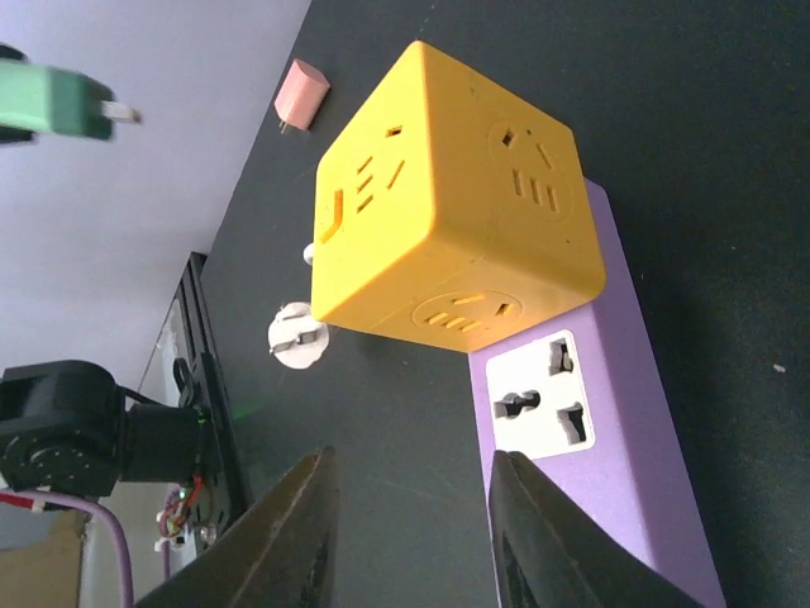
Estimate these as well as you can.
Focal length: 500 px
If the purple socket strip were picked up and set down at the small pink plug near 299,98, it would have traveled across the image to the left.
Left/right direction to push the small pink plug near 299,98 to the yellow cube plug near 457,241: right.
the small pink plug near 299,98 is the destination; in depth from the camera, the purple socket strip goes farther
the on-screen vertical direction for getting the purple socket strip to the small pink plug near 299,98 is up
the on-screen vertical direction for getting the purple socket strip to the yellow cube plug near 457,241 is up
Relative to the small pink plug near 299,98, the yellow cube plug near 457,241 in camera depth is closer.
